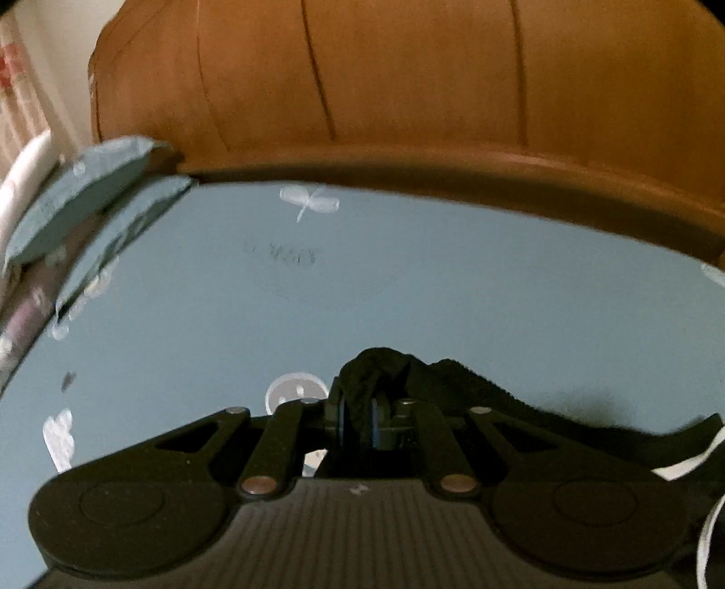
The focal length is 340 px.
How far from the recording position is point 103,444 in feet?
0.83

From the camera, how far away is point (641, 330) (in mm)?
204

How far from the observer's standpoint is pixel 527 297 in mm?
258

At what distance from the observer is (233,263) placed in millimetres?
395

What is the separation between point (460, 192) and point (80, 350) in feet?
1.90

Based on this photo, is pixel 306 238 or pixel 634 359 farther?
pixel 306 238

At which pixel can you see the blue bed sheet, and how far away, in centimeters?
[408,281], 30.4 centimeters

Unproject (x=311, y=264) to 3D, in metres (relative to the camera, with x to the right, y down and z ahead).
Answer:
(-0.051, -0.043, 0.355)

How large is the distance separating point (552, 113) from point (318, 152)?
32.1 cm

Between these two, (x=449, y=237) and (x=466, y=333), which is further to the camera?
(x=449, y=237)

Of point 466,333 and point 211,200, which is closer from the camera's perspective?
point 466,333

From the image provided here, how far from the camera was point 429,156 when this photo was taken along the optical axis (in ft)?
1.19

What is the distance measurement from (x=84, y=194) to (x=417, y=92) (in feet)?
2.08

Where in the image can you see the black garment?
(458, 385)

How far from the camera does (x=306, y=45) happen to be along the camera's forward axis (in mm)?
358

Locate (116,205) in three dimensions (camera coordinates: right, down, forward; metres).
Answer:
(-0.538, -0.219, 0.581)

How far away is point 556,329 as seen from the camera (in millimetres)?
231

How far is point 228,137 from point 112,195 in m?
0.29

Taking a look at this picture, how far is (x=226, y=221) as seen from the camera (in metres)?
0.48
